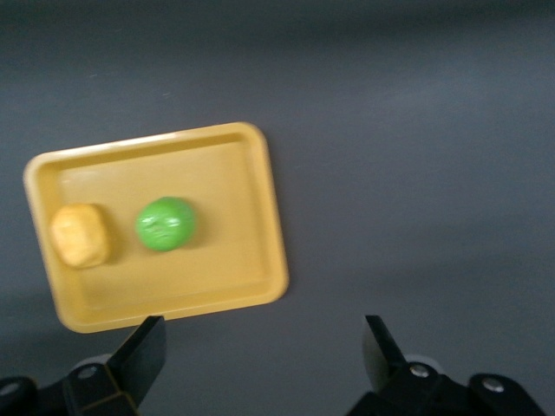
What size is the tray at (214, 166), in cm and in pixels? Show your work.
Real size ≈ 33.1 cm
Edge pixels: (41, 247), (275, 208)
Size in the image = sqrt((275 - 41)^2 + (247 - 208)^2) = 237 px
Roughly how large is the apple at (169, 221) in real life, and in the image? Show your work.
Real size ≈ 7.7 cm
Edge pixels: (139, 237), (192, 211)
Size in the image = sqrt((192 - 139)^2 + (237 - 211)^2) = 59 px
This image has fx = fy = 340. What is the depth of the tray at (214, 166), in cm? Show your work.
Distance = focal length * real size / size in the image = 340 * 33.1 / 237 = 47.5 cm
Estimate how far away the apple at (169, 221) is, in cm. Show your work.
Distance = focal length * real size / size in the image = 340 * 7.7 / 59 = 44.4 cm
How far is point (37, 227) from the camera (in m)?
0.459
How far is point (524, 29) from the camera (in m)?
0.494
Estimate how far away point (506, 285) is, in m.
0.544
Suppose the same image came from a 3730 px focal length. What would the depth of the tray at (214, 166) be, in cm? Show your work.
Distance = focal length * real size / size in the image = 3730 * 33.1 / 237 = 520.9 cm
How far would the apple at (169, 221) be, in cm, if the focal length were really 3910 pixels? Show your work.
Distance = focal length * real size / size in the image = 3910 * 7.7 / 59 = 510.3 cm
